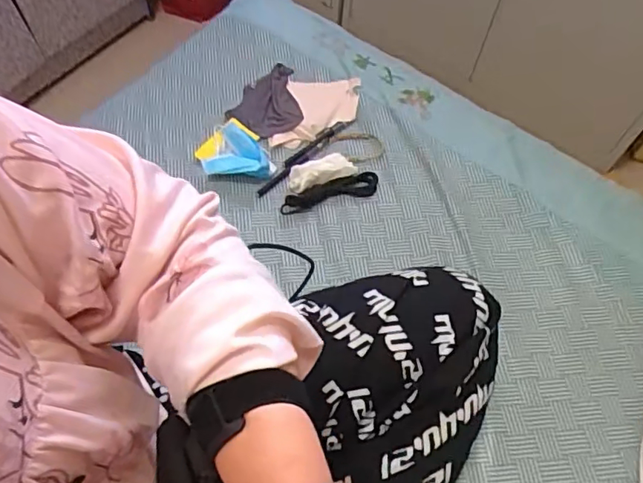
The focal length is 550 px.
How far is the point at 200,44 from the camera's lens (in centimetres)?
90.2

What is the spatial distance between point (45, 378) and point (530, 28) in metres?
1.428

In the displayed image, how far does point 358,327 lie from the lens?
1.760 ft

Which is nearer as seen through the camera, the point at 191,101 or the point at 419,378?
the point at 419,378

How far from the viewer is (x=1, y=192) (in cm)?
26.4

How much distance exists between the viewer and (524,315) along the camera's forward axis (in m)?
0.692

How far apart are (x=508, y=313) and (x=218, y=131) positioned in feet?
1.558

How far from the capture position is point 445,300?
0.545 metres

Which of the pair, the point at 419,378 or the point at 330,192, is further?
the point at 330,192

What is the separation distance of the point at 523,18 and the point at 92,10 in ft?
3.501

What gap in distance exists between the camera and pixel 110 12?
134.6cm

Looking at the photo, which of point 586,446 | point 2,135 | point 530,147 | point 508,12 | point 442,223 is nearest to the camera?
point 2,135

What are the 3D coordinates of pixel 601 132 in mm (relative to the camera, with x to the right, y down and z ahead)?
(759, -295, 1478)

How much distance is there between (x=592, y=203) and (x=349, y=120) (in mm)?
370

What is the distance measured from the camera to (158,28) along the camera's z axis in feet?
5.052

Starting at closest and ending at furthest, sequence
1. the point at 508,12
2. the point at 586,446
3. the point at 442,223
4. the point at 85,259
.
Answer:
the point at 85,259, the point at 586,446, the point at 442,223, the point at 508,12

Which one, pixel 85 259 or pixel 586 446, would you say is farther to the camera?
pixel 586 446

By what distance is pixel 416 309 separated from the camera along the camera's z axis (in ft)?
1.765

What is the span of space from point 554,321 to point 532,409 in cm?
12.0

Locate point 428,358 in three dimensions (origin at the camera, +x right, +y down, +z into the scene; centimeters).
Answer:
(10.2, 11.2, 52.2)

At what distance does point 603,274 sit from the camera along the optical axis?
723 mm

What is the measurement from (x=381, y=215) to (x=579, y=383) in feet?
1.071

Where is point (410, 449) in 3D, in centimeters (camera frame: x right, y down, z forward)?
(8.4, 19.6, 51.4)
